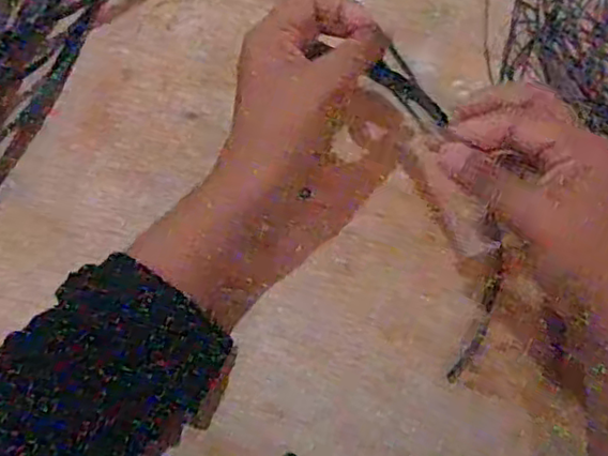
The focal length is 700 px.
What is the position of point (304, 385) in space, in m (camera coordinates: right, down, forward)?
(0.000, 0.091, 0.404)

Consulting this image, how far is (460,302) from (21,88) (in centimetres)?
31.2

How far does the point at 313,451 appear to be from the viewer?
39.2cm

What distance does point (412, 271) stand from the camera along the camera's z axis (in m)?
0.418

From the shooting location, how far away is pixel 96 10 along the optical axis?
18.92 inches

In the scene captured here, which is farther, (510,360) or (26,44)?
(26,44)

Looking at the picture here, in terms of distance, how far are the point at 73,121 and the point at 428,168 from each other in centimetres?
23.0

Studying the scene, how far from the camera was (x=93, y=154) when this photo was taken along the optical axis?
45.1 cm

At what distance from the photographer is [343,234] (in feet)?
1.401

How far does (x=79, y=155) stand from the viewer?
17.73 inches

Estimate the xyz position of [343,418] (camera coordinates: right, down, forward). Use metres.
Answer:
(0.022, 0.108, 0.397)

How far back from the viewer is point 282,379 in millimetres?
405

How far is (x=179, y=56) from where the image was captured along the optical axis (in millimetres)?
469

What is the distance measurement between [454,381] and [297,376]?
3.55 inches

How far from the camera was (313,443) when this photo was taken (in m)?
0.393

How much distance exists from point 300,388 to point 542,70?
0.834ft

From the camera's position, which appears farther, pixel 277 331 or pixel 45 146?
pixel 45 146

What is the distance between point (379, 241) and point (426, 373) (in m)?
0.083

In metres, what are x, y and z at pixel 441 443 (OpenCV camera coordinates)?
(0.077, 0.120, 0.386)

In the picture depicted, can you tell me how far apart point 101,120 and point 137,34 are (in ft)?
0.216
